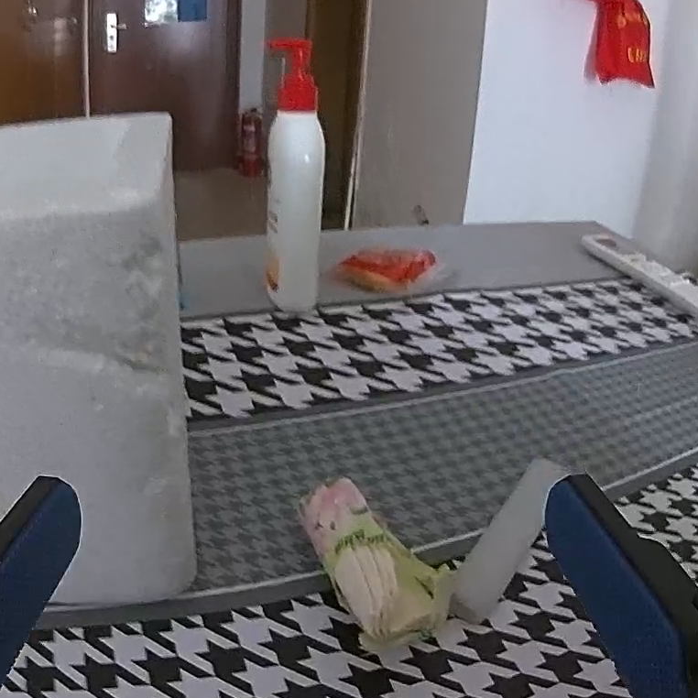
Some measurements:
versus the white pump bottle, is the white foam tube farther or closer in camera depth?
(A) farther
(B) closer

B

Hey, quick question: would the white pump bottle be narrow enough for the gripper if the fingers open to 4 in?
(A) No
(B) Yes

B

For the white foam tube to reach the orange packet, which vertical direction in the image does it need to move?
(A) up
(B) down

A

